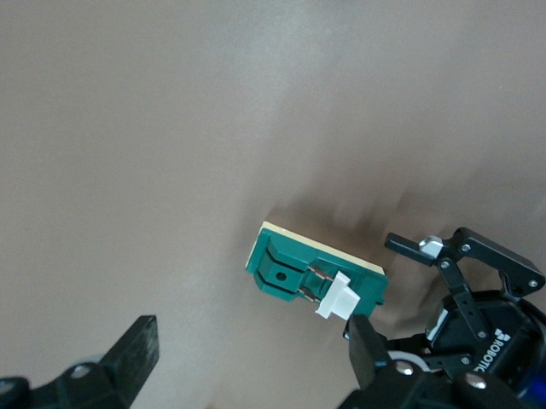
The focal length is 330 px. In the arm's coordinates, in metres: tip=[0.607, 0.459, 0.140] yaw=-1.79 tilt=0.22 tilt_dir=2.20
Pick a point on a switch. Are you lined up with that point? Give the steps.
Switch: at (299, 268)
Going straight down, the gripper lands at: (280, 239)
Offset right in the image ≈ 0.016 m
Offset up in the image ≈ -0.020 m
Image right, in the arm's axes = (cos(yaw), sin(yaw)) = (cos(-1.79), sin(-1.79)) = (-0.217, -0.976)
Image up, in the arm's axes = (-sin(yaw), cos(yaw)) = (0.976, -0.217)
Move = offset right × image right + offset up × image up = 0.016 × (-0.217, -0.976) + (-0.020) × (0.976, -0.217) = (-0.023, -0.011) m
Target = tip + move = (0.607, 0.459) + (-0.023, -0.011) = (0.584, 0.448) m
Length of the move = √((-0.023)² + (-0.011)²) = 0.025 m
Lined up (within 0.02 m)? 0.025 ≥ 0.02, so no
